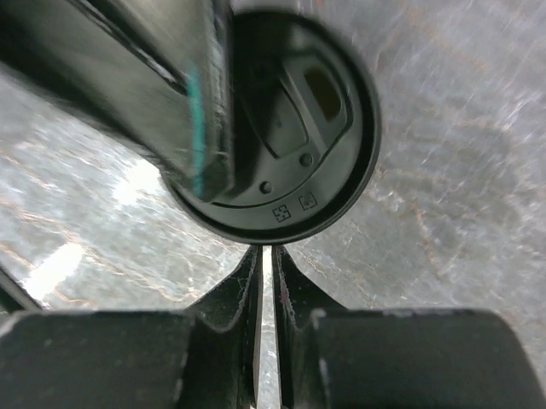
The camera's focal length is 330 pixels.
What's the z-distance of the spot at (281, 253) from the camera?
(A) 543 millimeters (B) 338 millimeters (C) 211 millimeters (D) 131 millimeters
(D) 131 millimeters
Find the depth of the spot at (417, 235).
(A) 218 millimeters (B) 100 millimeters
(A) 218 millimeters
Which is closer to where the photo was taken from, the spot at (451, 239) or the spot at (299, 158)?
(A) the spot at (451, 239) (B) the spot at (299, 158)
(B) the spot at (299, 158)
